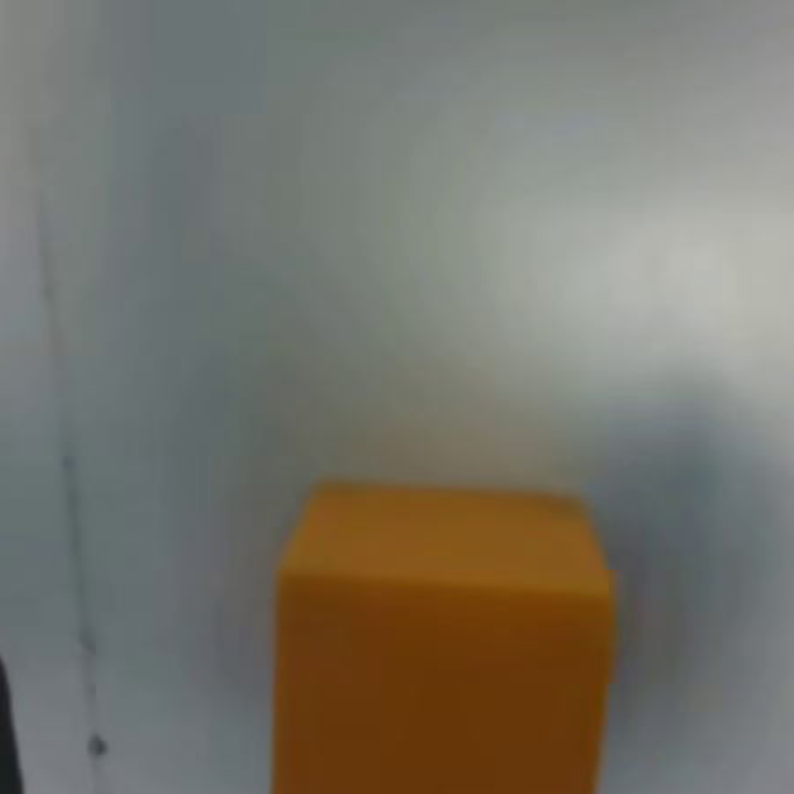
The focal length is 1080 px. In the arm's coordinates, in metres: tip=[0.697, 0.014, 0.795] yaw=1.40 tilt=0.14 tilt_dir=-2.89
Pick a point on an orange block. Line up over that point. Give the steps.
Orange block: at (440, 659)
Where the gripper would land: (421, 671)
Error right in the image ≈ 0.002 m
Error up in the image ≈ 0.002 m
Image right, in the arm's axes = (cos(yaw), sin(yaw)) = (cos(1.40), sin(1.40)) = (0.170, 0.985)
Image up, in the arm's axes = (-sin(yaw), cos(yaw)) = (-0.985, 0.170)
Move = error right * image right + error up * image up = 0.002 * (0.170, 0.985) + 0.002 * (-0.985, 0.170) = (-0.002, 0.002) m
Goal = tip + move = (0.697, 0.014) + (-0.002, 0.002) = (0.695, 0.016) m
Length of the move = sqrt((-0.002)^2 + 0.002^2) = 0.003 m
Lined up already (within 0.02 m)? 0.003 < 0.02, so yes
